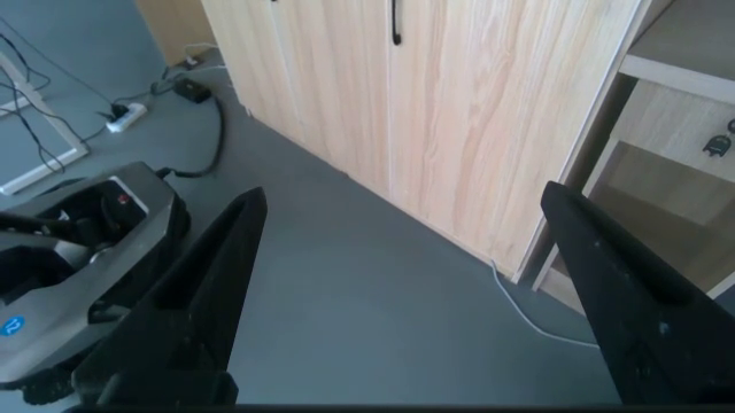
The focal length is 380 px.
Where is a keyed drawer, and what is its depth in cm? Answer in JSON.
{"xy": [672, 121], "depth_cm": 56.8}
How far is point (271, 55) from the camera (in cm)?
110.4
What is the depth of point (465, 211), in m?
0.961
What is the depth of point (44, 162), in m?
1.302
